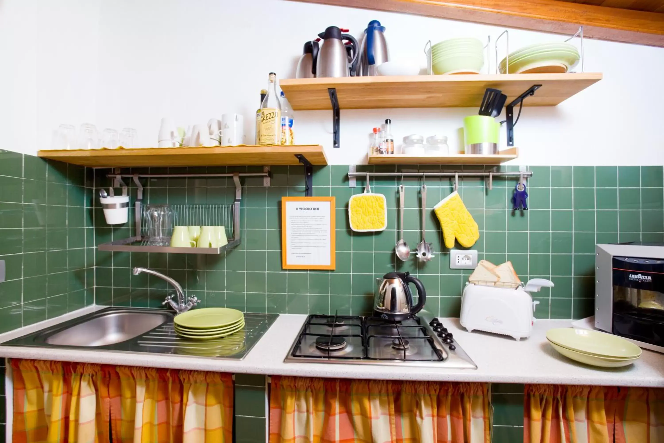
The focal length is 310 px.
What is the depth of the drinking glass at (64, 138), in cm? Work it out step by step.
Endpoints: (63, 123), (63, 149)
Actual span ≈ 12.0 cm
Span in pixels = 149 - 123 = 26 px
Distance from the camera = focal length · actual span / span in pixels = 310 · 12.0 / 26 = 143.1 cm
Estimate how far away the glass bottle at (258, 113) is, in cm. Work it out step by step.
Endpoints: (263, 89), (256, 144)
Actual span ≈ 23.9 cm
Span in pixels = √((263 - 256)² + (144 - 89)²) = 55 px
Distance from the camera = focal length · actual span / span in pixels = 310 · 23.9 / 55 = 134.7 cm
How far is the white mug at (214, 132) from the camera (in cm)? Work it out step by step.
Endpoints: (214, 118), (214, 146)
Actual span ≈ 13.0 cm
Span in pixels = 146 - 118 = 28 px
Distance from the camera = focal length · actual span / span in pixels = 310 · 13.0 / 28 = 143.9 cm
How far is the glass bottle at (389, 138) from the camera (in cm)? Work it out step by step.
Endpoints: (388, 118), (390, 154)
Actual span ≈ 16.5 cm
Span in pixels = √((390 - 388)² + (154 - 118)²) = 36 px
Distance from the camera = focal length · actual span / span in pixels = 310 · 16.5 / 36 = 142.1 cm
